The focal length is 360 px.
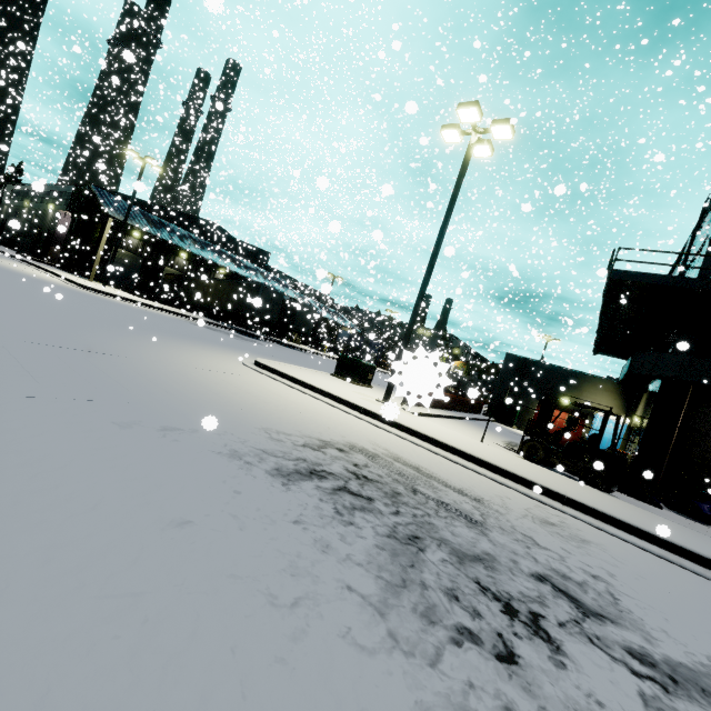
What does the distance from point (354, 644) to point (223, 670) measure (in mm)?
758

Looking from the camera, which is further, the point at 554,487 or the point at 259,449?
the point at 554,487

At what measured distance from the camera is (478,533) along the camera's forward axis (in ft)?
14.0

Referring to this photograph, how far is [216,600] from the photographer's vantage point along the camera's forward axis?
203cm

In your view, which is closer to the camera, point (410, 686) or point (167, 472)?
point (410, 686)

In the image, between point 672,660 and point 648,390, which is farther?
point 648,390

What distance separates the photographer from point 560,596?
3.44 metres

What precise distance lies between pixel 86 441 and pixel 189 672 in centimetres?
258

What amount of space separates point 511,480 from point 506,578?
15.0ft

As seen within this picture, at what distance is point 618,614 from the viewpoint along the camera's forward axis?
3.43 meters

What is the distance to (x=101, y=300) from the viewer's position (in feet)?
60.3

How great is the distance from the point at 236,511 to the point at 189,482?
1.91ft

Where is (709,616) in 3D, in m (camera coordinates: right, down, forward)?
(4.15, 3.06, 4.17)

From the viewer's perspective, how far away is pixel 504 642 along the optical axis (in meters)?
2.49

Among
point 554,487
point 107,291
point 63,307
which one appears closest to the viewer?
point 554,487

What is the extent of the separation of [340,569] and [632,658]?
2.44 metres

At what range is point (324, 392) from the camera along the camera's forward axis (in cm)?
1052

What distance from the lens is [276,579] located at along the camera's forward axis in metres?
2.37

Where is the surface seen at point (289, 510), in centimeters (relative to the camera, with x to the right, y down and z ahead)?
(-62, 145, 332)

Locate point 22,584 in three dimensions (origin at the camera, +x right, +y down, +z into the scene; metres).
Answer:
(-1.64, 1.13, 1.75)

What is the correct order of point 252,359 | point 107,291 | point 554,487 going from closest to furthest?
point 554,487 < point 252,359 < point 107,291

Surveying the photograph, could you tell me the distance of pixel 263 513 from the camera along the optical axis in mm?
3107

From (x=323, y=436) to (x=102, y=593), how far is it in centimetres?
462
